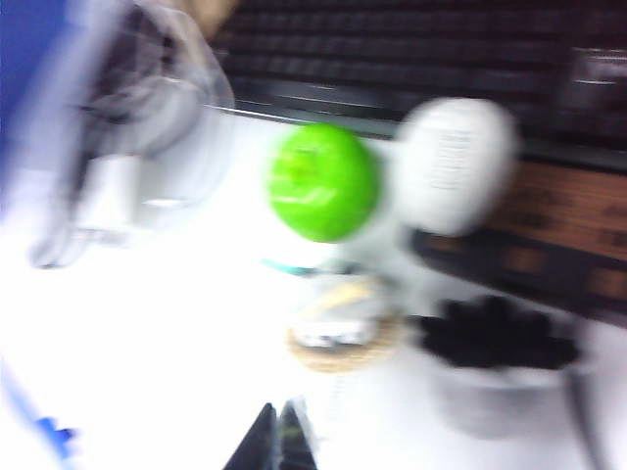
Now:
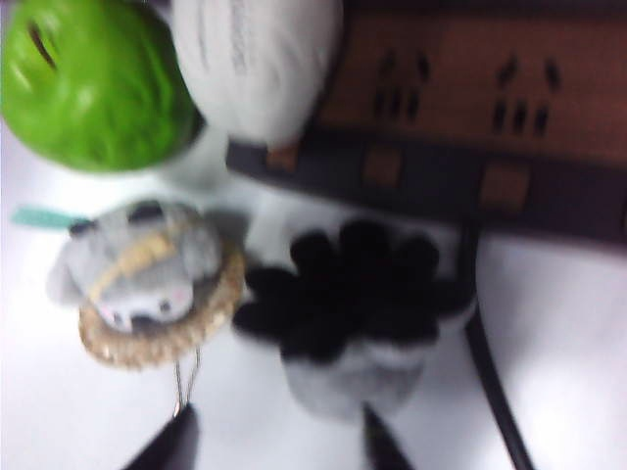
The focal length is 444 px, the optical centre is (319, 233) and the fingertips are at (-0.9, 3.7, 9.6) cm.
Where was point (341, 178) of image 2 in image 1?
[486, 261]
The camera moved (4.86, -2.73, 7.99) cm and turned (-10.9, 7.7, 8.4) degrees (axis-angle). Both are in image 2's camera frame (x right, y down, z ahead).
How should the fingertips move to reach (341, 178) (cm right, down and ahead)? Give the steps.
In image 1: (486, 261)
Lens distortion: small
Without the rotation = (486, 261) rotated by (10.9, -7.7, -8.4) degrees = (418, 157)
Disparity in x = 418 - 341 = 77 px
Pixels from centre = 418 - 319 = 99 px
Depth = (focal length × move right - pixels from centre × move ahead) / disparity = (444 × 4.86 - 99 × 7.99) / 77 = (2157.84 - 791.01) / 77 = 1366.83 / 77 = 17.8 cm
Right of the camera = (x - centre x) × depth / focal length = (341 - 319) × 17.8 / 444 = 0.9 cm
Down from the camera = (y - centre y) × depth / focal length = (178 - 233) × 17.8 / 444 = -2.2 cm
From the fingertips = (right, down, depth) - fingertips = (0.9, -2.2, 17.8) - (-0.9, 3.7, 9.6) = (1.8, -5.9, 8.2) cm
Between the fingers? no
